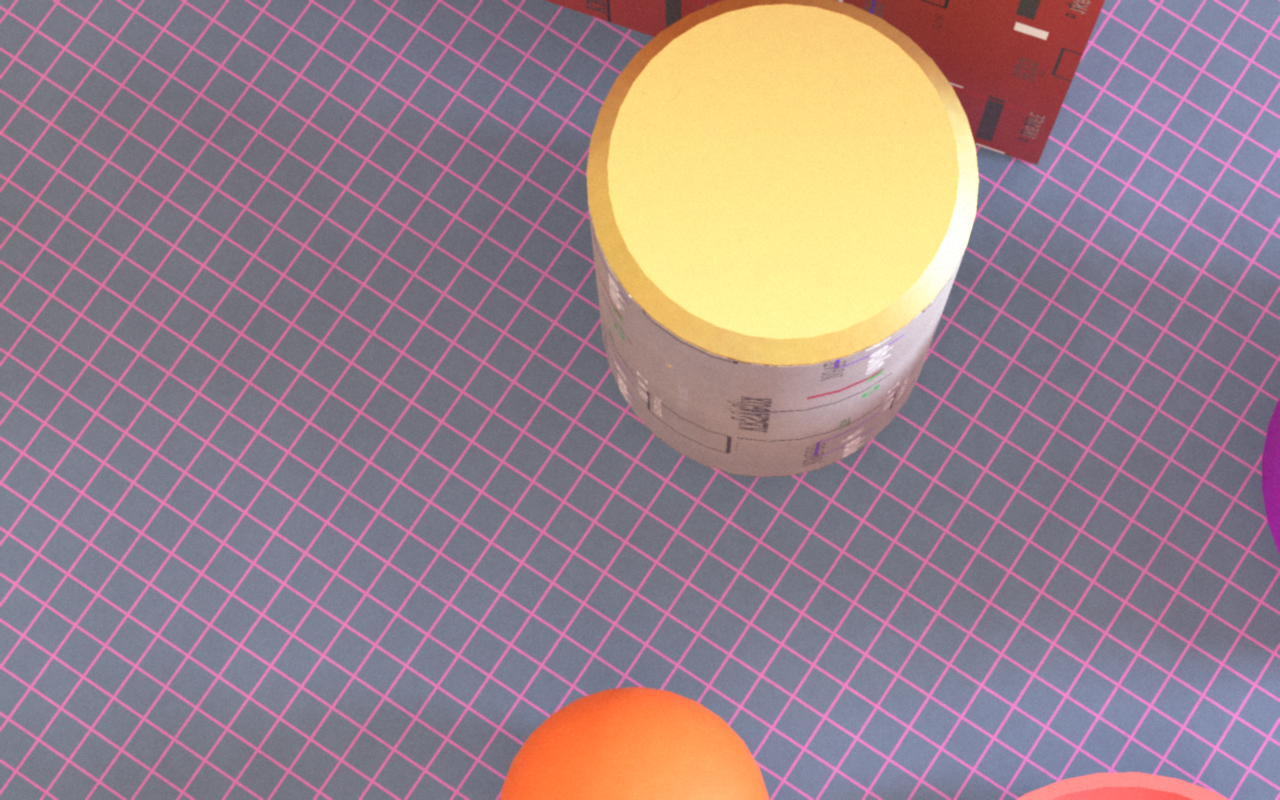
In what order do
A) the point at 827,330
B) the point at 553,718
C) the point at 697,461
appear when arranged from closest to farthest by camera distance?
1. the point at 827,330
2. the point at 553,718
3. the point at 697,461

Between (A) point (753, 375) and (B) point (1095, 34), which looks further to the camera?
(B) point (1095, 34)

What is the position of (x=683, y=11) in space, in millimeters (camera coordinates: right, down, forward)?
(10, -88, 599)

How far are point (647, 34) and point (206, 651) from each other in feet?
0.573

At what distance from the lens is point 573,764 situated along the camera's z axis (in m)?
0.531

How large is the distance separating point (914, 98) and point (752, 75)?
3.1cm

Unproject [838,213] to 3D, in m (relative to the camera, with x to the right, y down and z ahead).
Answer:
(0.037, -0.035, 0.496)

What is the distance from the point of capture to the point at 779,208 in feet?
1.630

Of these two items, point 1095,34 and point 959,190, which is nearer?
point 959,190

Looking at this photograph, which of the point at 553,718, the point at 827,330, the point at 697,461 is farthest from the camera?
the point at 697,461

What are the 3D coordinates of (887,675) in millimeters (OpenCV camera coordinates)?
(55, 61, 587)

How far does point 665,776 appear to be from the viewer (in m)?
0.527

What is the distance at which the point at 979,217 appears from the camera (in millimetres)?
611

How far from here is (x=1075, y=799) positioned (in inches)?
22.16

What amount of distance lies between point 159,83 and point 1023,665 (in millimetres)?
240

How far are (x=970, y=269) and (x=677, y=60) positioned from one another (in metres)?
0.129

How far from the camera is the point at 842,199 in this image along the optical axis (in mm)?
497

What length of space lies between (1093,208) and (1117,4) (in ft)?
0.166

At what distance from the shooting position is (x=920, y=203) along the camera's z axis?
0.497m

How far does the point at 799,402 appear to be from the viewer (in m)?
0.524

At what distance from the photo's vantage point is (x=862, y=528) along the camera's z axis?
59.4cm

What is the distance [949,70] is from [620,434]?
10.9 cm

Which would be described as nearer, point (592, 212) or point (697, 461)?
point (592, 212)
